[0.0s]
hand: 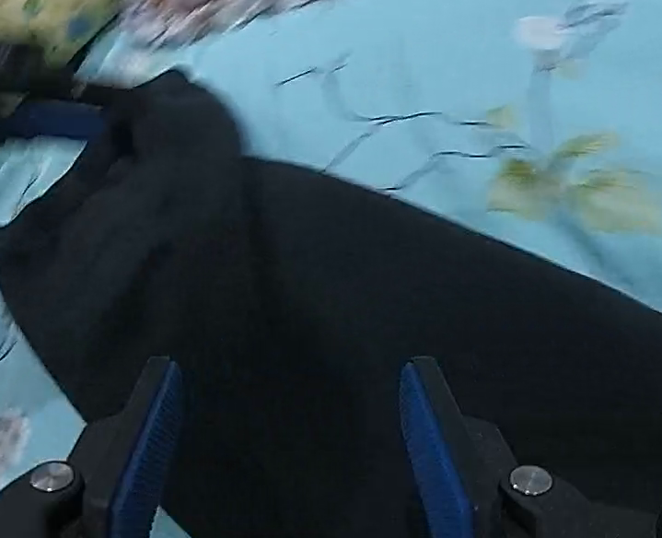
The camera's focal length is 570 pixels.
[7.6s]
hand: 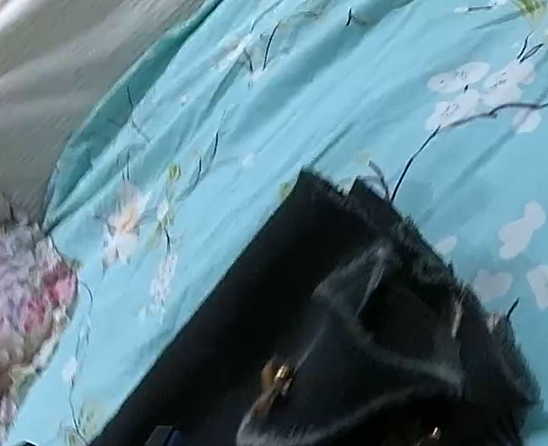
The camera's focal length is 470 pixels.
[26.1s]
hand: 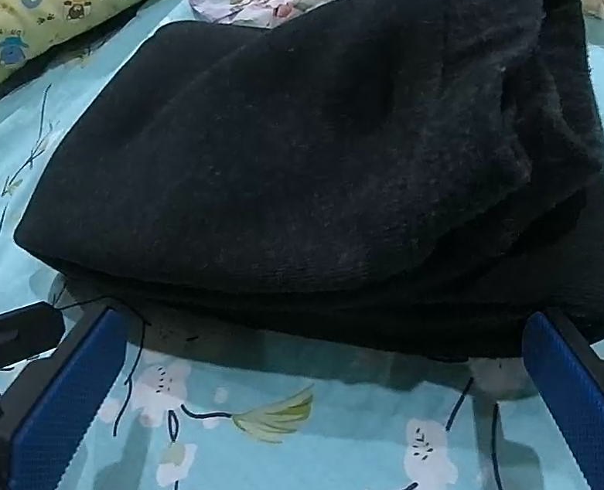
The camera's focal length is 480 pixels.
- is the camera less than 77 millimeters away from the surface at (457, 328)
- No.
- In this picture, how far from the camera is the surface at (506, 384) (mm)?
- 136 millimeters.
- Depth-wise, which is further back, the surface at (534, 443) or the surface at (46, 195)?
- The surface at (46, 195).
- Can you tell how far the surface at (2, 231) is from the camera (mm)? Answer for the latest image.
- 262 millimeters.
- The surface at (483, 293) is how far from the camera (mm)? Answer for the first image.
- 197 millimeters.
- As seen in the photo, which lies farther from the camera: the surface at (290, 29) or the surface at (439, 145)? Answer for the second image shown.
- The surface at (290, 29).
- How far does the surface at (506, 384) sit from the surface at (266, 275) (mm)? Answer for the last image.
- 82 millimeters.
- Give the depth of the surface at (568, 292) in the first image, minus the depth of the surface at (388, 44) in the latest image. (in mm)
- 55 millimeters.
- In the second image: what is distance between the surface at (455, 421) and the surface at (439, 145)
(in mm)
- 113 millimeters.
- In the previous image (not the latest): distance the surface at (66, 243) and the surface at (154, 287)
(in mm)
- 282 millimeters.
